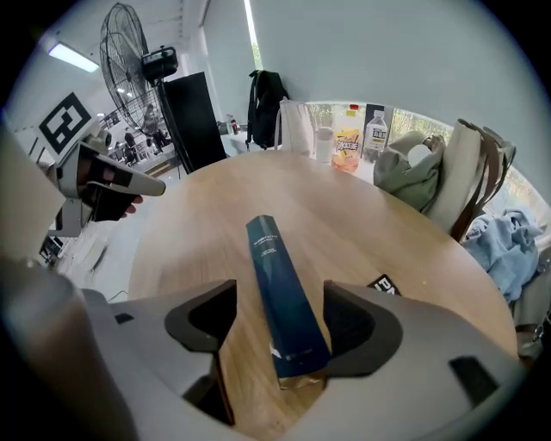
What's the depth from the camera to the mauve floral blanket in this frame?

I'd need a view that shows the mauve floral blanket, and this one doesn't.

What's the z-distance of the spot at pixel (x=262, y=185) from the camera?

Roughly 10.9 inches from the viewpoint.

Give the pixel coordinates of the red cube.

I'd need a view that shows the red cube, and this one doesn't.

